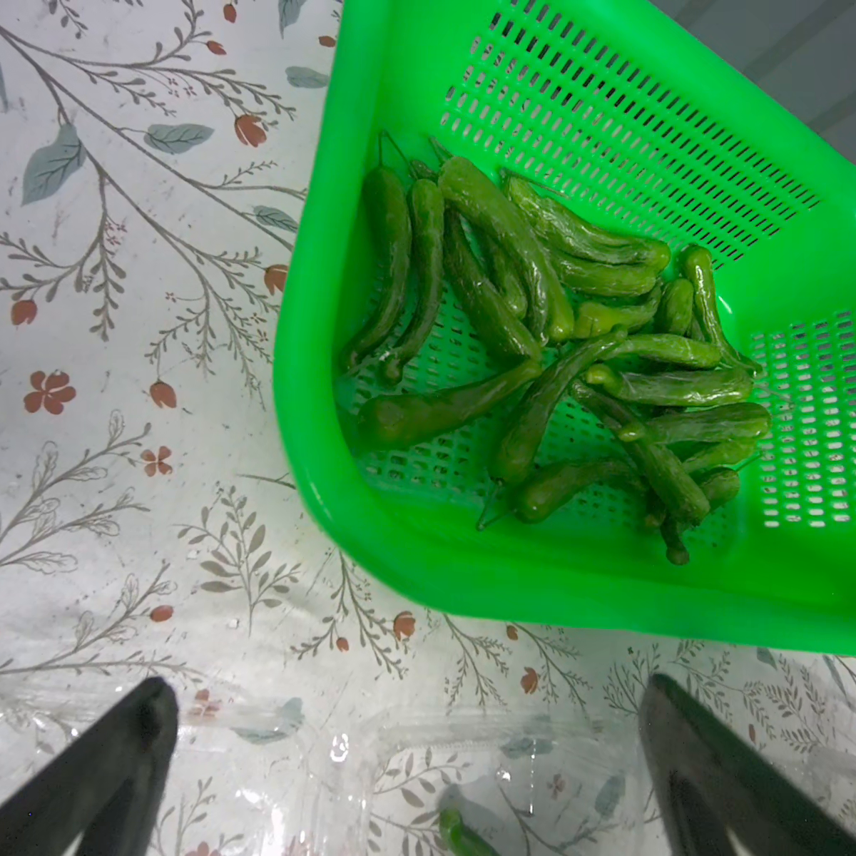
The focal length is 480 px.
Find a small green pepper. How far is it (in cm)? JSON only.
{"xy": [396, 420], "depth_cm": 21.6}
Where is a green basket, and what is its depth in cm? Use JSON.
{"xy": [577, 93], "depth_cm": 25.2}
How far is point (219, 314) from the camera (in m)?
0.216
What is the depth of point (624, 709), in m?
0.269
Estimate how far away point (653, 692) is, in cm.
9.0
